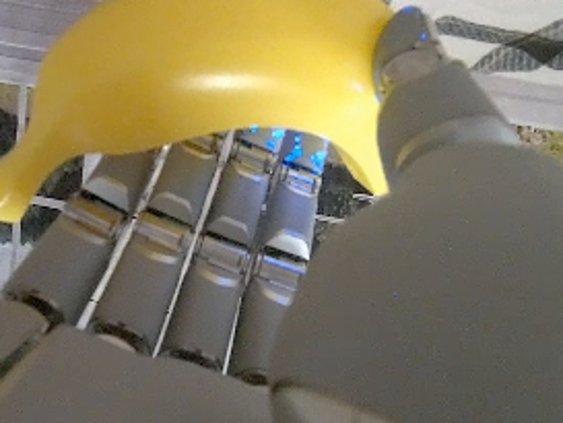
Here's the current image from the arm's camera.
Q1. Is the point at (x=444, y=31) or the point at (x=543, y=75) the nearer one? Format: JSON
A1. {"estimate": "point at (x=444, y=31)"}

Q2. Is the point at (x=9, y=271) or the point at (x=467, y=15) the nearer one? Format: JSON
A2. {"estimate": "point at (x=467, y=15)"}

Q3. Is the point at (x=537, y=38) or the point at (x=52, y=215) the nearer one? Format: JSON
A3. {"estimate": "point at (x=537, y=38)"}

Q4. Camera distance of the point at (x=5, y=108), in inches? Format: JSON
A4. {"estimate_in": 20.9}

Q5. How long would a straight line from the point at (x=467, y=15) to the point at (x=52, y=215) be, in inches? Format: JSON
A5. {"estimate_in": 18.8}

